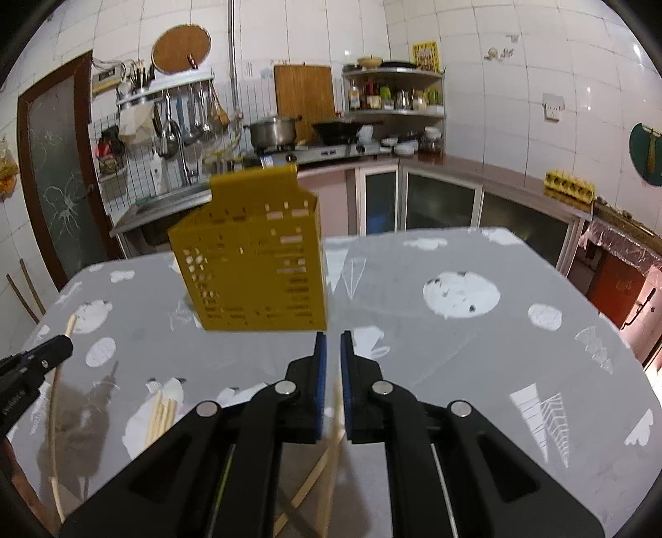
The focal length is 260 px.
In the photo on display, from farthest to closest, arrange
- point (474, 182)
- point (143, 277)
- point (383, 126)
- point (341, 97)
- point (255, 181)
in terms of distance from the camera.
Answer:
point (383, 126)
point (341, 97)
point (474, 182)
point (143, 277)
point (255, 181)

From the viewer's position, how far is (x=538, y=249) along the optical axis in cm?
88.5

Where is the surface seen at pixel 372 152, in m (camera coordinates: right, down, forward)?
(0.230, -0.679, 1.326)

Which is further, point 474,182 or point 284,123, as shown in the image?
point 284,123

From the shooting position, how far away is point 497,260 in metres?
0.36

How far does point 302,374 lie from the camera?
0.09 m

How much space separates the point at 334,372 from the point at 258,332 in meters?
0.10

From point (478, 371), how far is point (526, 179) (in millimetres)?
1376

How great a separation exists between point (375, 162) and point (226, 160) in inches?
33.26

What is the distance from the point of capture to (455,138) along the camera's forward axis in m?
1.52

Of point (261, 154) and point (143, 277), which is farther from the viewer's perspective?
point (261, 154)

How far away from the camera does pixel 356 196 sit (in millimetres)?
1333

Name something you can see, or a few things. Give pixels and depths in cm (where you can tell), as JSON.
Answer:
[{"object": "pale wooden chopstick", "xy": [71, 325]}, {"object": "thin chopstick", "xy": [338, 408]}, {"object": "pot", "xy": [273, 130], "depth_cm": 110.5}, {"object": "yellow perforated utensil holder", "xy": [257, 256], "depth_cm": 22.9}, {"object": "grey patterned table", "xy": [455, 352], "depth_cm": 22.7}]

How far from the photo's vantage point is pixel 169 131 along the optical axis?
972 millimetres

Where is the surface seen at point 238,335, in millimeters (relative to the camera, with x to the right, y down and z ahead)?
(-107, 73, 271)

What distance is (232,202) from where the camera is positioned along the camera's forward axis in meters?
0.28

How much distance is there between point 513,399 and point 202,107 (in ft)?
5.52

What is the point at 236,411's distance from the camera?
0.233 feet
